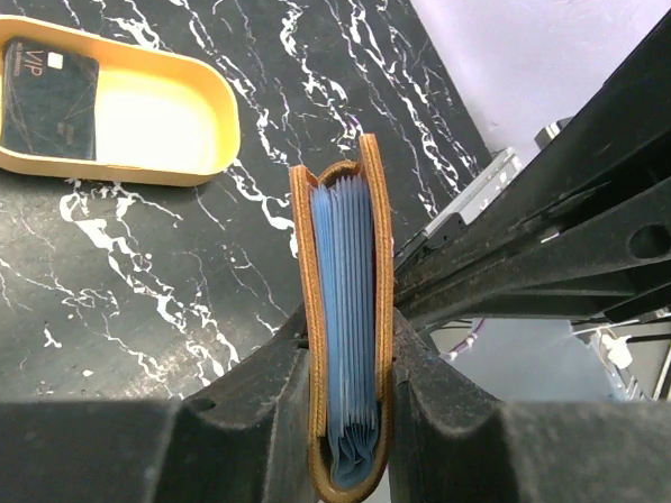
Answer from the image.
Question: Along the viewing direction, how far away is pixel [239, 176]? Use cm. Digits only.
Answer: 46.4

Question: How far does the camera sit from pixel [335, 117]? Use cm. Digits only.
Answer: 55.1

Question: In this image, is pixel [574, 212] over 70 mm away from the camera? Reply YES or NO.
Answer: YES

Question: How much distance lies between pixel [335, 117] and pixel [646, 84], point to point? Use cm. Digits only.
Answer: 46.1

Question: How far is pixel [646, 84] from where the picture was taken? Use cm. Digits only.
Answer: 11.0

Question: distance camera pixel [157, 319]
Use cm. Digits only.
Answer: 39.6

